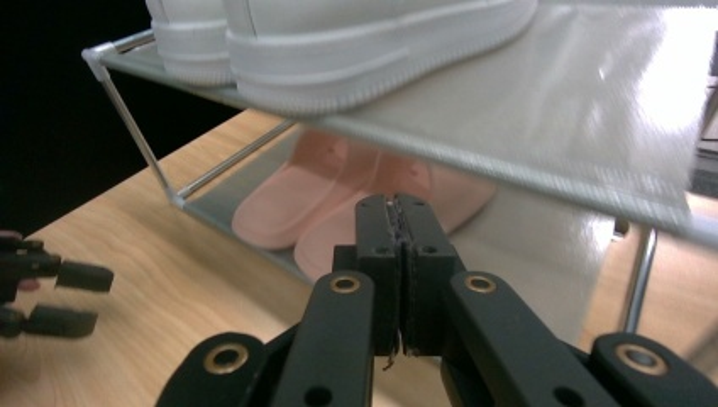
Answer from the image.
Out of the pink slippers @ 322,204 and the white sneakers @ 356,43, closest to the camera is the white sneakers.
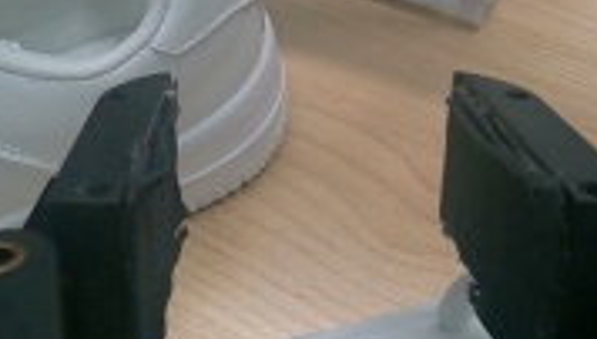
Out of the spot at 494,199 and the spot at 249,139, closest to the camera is the spot at 494,199.
